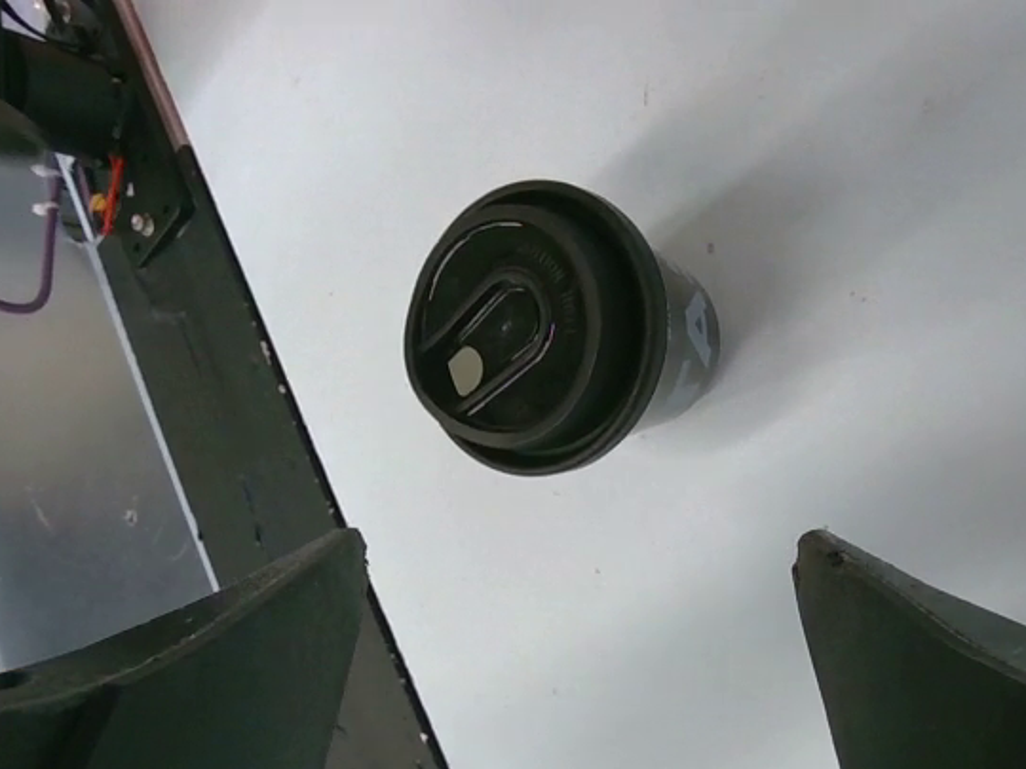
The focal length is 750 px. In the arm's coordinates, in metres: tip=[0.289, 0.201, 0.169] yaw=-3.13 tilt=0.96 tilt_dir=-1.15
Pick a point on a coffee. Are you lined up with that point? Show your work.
Coffee: pixel (538, 325)
Where the gripper would land if lowered straight down: (787, 489)
Error right in the image ≈ -0.042 m
Error up in the image ≈ 0.053 m
Image right, in the arm's axes = (cos(yaw), sin(yaw)) = (cos(-3.13), sin(-3.13)) = (-1.000, -0.012)
Image up, in the arm's axes = (-sin(yaw), cos(yaw)) = (0.012, -1.000)
Move = error right · image right + error up · image up = -0.042 · (-1.000, -0.012) + 0.053 · (0.012, -1.000) = (0.043, -0.052) m
New position = tip + move = (0.289, 0.201) + (0.043, -0.052) = (0.332, 0.149) m
Length of the move = √(0.043² + (-0.052)²) = 0.067 m
Lined up (within 0.02 m)? 0.067 ≥ 0.02, so no
